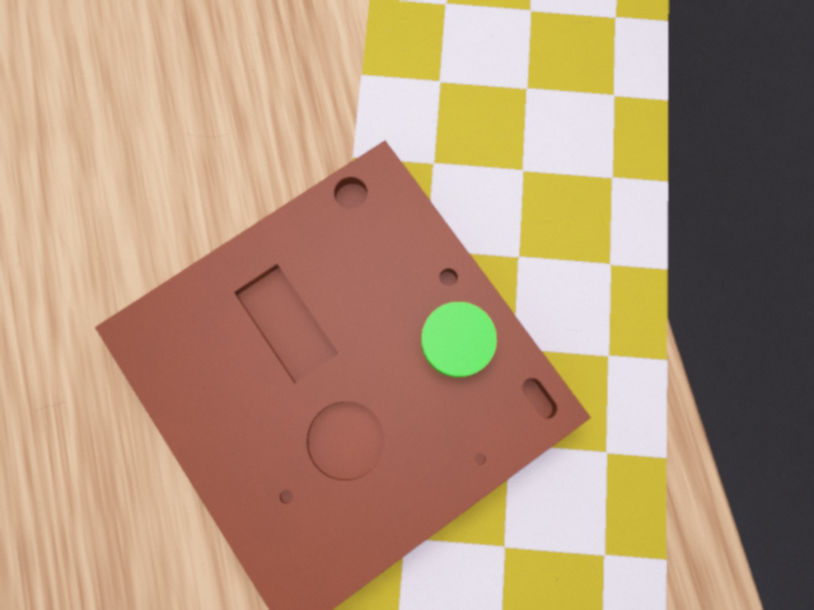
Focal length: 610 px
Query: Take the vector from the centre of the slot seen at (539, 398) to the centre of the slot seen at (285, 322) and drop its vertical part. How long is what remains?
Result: Approximately 147 mm.
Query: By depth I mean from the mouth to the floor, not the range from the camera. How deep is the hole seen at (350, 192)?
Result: Approximately 12 mm.
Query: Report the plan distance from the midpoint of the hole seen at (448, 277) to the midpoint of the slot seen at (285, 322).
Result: Approximately 95 mm.
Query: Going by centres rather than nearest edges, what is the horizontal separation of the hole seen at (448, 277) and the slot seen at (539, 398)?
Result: Approximately 84 mm.
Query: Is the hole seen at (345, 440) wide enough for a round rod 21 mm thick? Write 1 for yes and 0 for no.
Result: 1
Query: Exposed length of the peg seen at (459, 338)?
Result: Approximately 12 mm.
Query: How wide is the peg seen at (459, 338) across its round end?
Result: Approximately 40 mm.
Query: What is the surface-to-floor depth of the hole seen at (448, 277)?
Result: Approximately 10 mm.
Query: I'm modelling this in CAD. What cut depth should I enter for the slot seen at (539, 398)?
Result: Approximately 13 mm.
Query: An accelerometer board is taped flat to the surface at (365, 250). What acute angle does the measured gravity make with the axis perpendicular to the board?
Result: Approximately 0°.
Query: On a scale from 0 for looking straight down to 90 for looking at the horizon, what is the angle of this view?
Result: Approximately 10°.
